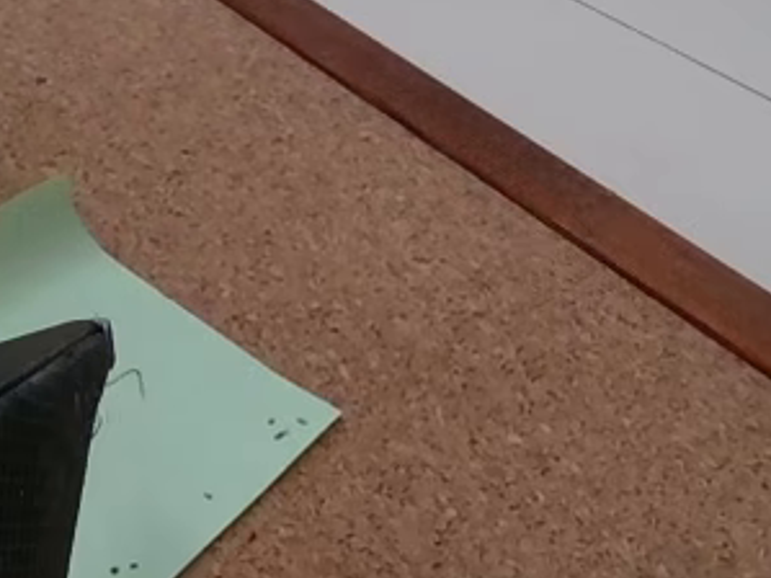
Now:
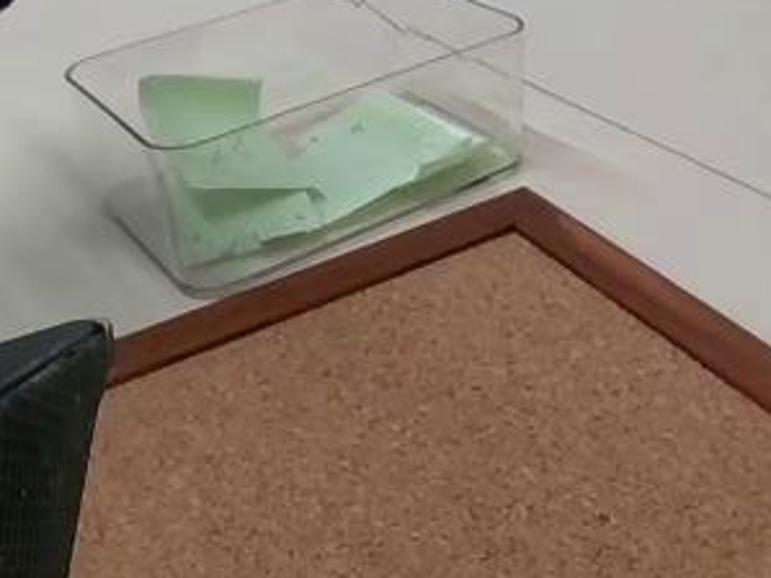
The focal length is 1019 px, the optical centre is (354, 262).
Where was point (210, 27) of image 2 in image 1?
out of view
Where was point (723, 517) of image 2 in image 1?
[158, 78]
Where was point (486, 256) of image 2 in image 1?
out of view
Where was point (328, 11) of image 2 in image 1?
out of view
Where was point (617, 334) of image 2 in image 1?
out of view
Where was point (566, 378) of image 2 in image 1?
out of view
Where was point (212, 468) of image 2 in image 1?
out of view
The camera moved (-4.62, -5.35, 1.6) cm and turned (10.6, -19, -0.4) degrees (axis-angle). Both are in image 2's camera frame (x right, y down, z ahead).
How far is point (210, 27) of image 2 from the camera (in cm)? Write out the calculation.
Match in image 1: out of view, so can't triangulate
Estimated depth ~ 41.1 cm
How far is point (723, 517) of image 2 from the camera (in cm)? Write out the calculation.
Match in image 1: (158, 78)
Lens distortion: small
Without the rotation = (158, 78) rotated by (-10.6, 19, 0.4) degrees = (501, 271)
Shift in y = 271 - 517 = -246 px
Pixels from centre = 271 - 262 = 9 px
Depth = (focal length * move down - pixels from centre * move ahead) / shift = (1019 * (-5.35) - 9 * 1.6) / (-246) = (-5451.65 - 14.4) / (-246) = -5466.05 / (-246) = 22.2 cm
